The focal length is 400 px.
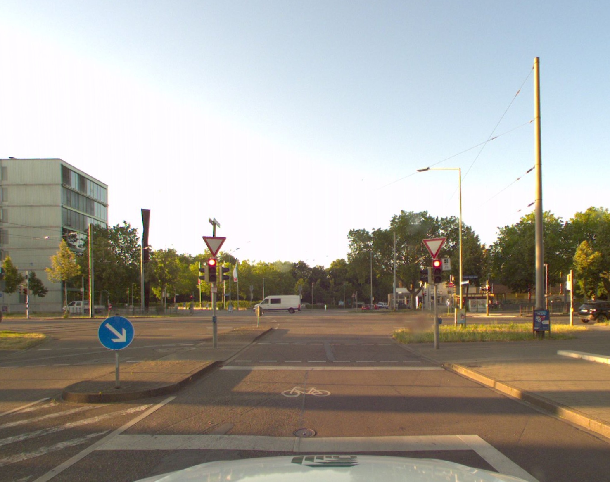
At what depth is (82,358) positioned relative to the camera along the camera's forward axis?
12403 millimetres

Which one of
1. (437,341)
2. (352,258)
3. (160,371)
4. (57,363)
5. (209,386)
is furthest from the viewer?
(352,258)

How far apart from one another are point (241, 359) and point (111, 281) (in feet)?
189

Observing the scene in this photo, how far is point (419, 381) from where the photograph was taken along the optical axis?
7739mm

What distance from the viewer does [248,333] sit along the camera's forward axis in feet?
62.6

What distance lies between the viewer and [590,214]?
2530 inches

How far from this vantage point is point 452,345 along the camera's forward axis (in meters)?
14.1

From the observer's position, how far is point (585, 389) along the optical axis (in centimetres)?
612

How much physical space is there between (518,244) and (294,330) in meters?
51.2

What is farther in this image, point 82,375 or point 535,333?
point 535,333

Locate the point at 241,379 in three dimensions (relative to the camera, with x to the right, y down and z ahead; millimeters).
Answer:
(-1338, 2884, 8177)

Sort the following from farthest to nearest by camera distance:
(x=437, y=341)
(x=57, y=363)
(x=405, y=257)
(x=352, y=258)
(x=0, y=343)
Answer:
(x=352, y=258) > (x=405, y=257) > (x=0, y=343) > (x=437, y=341) > (x=57, y=363)

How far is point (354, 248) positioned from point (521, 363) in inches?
2433

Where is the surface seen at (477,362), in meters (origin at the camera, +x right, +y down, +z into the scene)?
(4.35, 3.01, 9.62)

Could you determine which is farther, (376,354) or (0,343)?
(0,343)

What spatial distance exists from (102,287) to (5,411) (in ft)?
220

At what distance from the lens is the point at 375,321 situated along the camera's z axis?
30092 millimetres

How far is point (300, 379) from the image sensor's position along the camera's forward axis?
27.0 feet

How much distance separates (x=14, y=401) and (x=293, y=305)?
4947cm

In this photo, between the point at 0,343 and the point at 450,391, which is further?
the point at 0,343

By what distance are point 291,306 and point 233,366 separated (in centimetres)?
4606

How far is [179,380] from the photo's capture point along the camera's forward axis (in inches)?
293

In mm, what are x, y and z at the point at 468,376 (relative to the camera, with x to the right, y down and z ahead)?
(3654, 2949, 8435)
